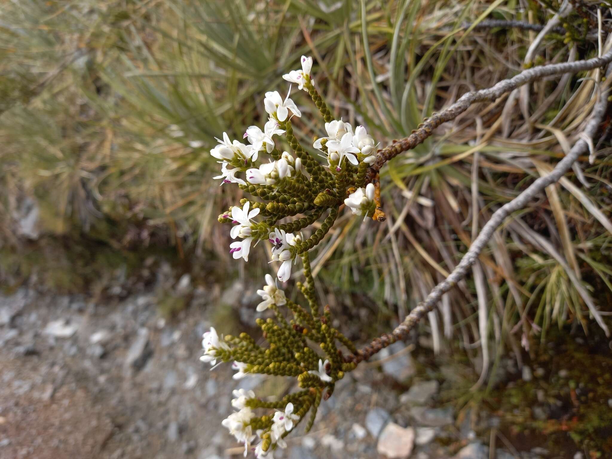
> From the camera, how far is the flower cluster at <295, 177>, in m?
0.108 meters.
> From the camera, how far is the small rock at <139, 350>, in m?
0.391 meters.
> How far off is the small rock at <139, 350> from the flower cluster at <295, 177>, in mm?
344 millimeters.
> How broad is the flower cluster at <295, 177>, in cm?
4.6 centimeters.
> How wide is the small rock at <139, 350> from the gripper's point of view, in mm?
21 millimeters.
